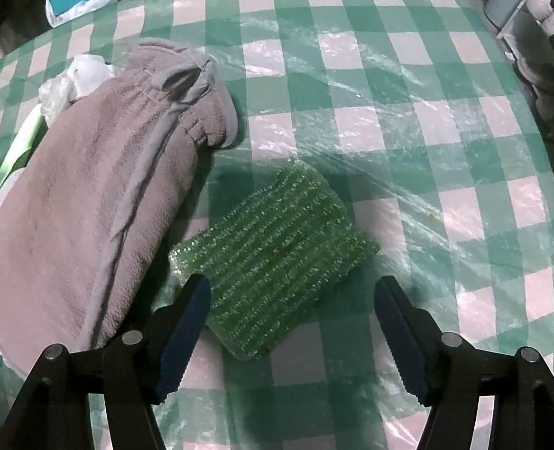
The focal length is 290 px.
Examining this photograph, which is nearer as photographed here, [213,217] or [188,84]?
[188,84]

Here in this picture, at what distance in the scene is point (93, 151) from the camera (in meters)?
0.122

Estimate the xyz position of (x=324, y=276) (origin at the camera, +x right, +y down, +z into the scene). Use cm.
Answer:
(2.5, 2.8, 15.4)

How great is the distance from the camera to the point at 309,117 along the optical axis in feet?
0.617

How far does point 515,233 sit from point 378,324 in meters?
0.118

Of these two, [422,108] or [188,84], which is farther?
[422,108]

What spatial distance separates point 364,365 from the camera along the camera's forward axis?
0.492 feet

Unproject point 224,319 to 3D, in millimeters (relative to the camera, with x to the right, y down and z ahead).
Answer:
(-27, 49, 145)

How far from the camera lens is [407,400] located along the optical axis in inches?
5.44

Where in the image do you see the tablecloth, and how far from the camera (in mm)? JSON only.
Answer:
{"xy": [423, 90], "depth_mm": 182}

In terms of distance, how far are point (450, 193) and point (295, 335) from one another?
0.134 m

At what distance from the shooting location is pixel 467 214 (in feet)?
0.540

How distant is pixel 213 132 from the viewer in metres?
0.157

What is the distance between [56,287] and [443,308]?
0.214 meters

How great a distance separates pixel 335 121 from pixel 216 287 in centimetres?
13.0

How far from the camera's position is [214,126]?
0.154m

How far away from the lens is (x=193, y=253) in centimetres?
15.1

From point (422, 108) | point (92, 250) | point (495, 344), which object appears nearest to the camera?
point (92, 250)
